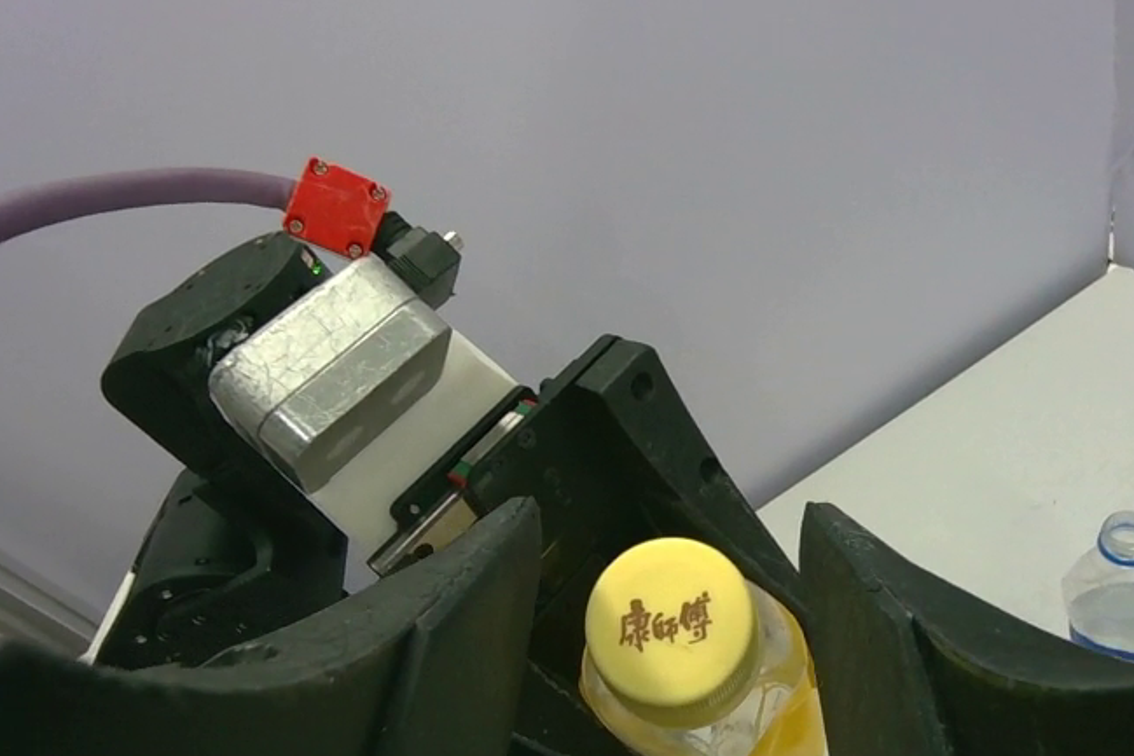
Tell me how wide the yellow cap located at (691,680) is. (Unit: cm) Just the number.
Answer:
3.2
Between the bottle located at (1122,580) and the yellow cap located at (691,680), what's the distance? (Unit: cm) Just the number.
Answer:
38.8
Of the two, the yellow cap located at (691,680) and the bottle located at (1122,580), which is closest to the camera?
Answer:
yellow cap
